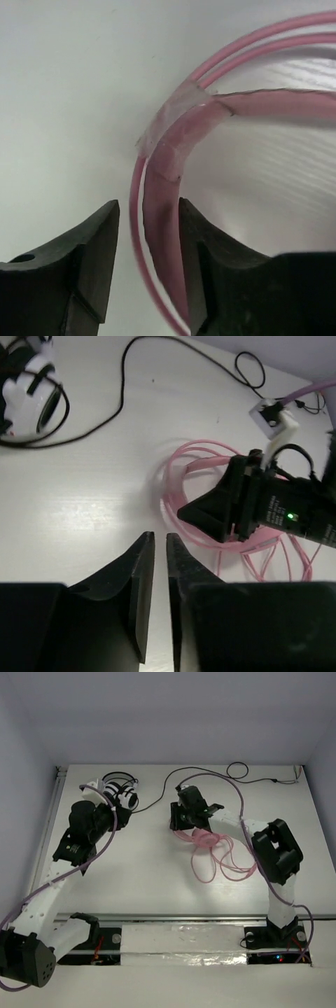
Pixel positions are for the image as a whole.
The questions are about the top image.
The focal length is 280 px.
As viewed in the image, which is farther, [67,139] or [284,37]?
[67,139]

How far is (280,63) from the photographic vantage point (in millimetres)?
168

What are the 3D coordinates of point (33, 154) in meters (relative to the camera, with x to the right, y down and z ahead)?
(-0.114, -0.011, 0.230)

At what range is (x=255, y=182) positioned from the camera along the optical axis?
183 millimetres

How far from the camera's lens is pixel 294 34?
0.16 meters

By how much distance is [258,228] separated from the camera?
188 mm

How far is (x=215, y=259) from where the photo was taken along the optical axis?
0.07 m

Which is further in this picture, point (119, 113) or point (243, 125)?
point (119, 113)

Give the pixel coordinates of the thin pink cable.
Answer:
[136, 210]

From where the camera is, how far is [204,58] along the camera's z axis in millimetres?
179

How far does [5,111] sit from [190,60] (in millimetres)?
163

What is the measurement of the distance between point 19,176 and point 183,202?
17.2 cm

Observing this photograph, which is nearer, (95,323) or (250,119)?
(95,323)

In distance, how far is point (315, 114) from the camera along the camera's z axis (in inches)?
6.57

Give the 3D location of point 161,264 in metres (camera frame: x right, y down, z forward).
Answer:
(-0.004, 0.066, 0.188)

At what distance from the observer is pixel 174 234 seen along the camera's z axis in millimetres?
185

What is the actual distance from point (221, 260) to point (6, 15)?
25.0 cm

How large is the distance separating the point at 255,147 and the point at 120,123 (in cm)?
9.6
